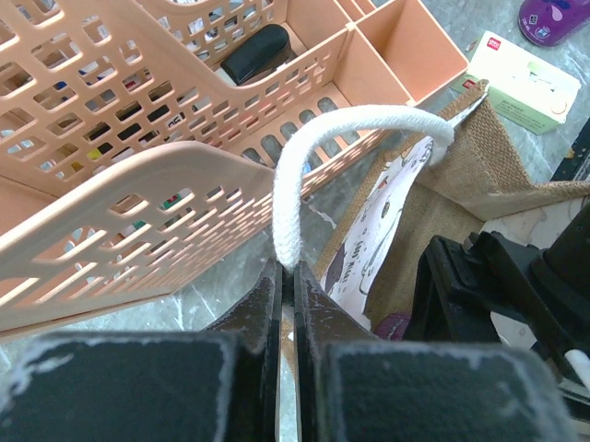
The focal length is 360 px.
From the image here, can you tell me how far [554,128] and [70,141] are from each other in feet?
1.412

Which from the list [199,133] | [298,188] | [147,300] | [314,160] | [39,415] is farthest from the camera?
[314,160]

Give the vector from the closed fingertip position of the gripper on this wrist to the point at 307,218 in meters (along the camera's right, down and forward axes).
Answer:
(0.012, -0.023, 0.204)

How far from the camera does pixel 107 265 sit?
129 millimetres

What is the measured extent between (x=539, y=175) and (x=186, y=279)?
0.379 m

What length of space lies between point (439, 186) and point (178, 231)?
0.252 m

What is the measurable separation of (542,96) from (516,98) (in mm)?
26

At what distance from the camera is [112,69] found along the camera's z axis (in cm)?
16.9

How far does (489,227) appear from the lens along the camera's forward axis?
339 millimetres

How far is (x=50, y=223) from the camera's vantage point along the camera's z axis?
2.83 inches

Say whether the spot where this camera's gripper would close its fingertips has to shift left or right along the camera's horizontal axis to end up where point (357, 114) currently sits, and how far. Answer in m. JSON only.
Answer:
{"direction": "right", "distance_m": 0.024}

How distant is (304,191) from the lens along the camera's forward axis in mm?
319

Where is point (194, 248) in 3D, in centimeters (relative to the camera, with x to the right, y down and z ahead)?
(-6.0, 1.5, 21.6)

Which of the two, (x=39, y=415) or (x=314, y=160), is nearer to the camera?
(x=39, y=415)

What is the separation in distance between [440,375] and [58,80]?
0.174 meters

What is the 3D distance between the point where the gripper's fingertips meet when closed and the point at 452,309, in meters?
0.068

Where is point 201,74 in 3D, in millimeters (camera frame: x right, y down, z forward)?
(-55, -88, 212)

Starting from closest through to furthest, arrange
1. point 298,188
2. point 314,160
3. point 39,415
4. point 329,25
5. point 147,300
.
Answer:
point 39,415
point 298,188
point 147,300
point 329,25
point 314,160

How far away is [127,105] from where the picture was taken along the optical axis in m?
0.198

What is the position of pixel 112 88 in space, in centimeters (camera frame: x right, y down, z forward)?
(-8.7, -6.5, 17.2)

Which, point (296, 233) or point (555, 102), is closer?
point (296, 233)

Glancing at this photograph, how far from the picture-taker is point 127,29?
0.148 m

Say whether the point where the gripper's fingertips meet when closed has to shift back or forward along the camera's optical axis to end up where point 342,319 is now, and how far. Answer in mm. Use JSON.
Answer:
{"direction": "back", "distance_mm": 51}

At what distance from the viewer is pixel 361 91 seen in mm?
338

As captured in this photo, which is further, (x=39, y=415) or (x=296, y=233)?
(x=296, y=233)

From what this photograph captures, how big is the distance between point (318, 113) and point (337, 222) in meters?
0.111

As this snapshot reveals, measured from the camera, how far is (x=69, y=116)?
17.9cm
